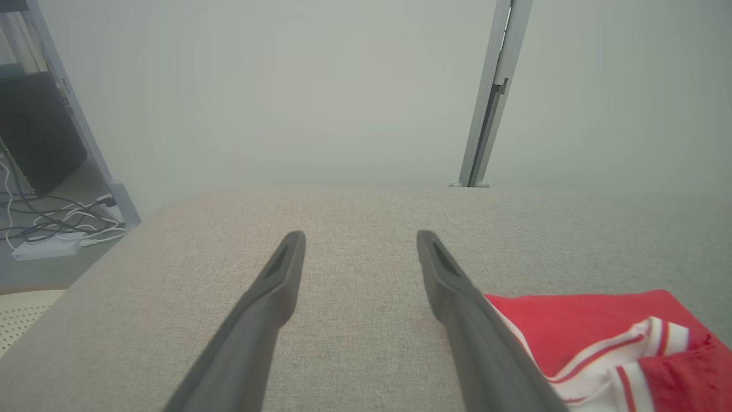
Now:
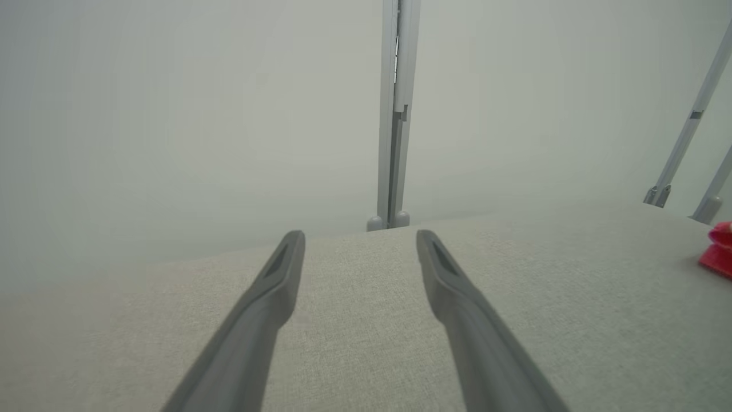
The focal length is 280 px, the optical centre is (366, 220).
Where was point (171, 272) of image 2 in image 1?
[312, 189]
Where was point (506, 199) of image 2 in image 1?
[594, 184]
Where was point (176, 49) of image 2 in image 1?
[319, 18]
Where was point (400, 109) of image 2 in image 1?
[500, 82]
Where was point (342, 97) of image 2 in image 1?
[447, 67]
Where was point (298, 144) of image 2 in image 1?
[401, 107]
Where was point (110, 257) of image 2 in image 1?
[243, 183]
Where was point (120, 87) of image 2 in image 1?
[273, 48]
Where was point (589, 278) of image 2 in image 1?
[653, 243]
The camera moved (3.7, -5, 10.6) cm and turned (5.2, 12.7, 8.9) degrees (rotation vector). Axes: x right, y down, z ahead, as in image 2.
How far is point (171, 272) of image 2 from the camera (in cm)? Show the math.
Same point in image 1: (312, 189)
Lens distortion: small
With the camera's turn undone = (312, 189) rotated by (-5.2, -12.7, -8.9) degrees = (242, 228)
Disparity in x = 242 - 171 = 71 px
Pixels from centre = 242 - 366 = -124 px
Depth = (focal length · move right - pixels from centre · move ahead) / disparity = (280 · 3.7 - (-124) · 10.6) / 71 = (1036 - (-1314.4)) / 71 = 2350.4 / 71 = 33.1 cm
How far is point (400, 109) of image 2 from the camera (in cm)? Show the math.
Same point in image 1: (500, 82)
Lens distortion: small
With the camera's turn undone = (500, 82) rotated by (-5.2, -12.7, -8.9) degrees = (408, 108)
Disparity in x = 408 - 400 = 8 px, too small to triangulate
Depth by eye ≈ 61.4 cm
